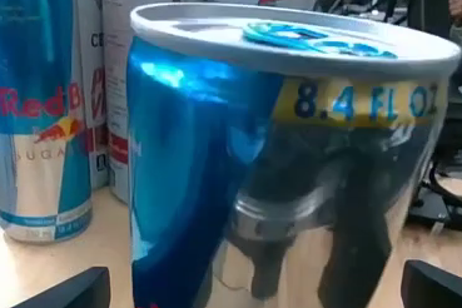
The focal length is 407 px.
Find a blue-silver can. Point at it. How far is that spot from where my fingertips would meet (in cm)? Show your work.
Where the fingertips would meet: at (247, 285), depth ≈ 11.0 cm
Blue-silver can: at (277, 224), depth ≈ 6.0 cm
Forward = object depth - fingertip depth = 6.0 - 11.0 = -5.0 cm
Right of the fingertips ≈ 0.0 cm
Down from the fingertips ≈ -1.8 cm
Distance = √(forward² + right² + down²) = √((-5.0)² + 0.0² + (-1.8)²) = 5.3 cm
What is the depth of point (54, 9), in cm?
17.2
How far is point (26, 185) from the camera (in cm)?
20.4
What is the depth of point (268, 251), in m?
0.062
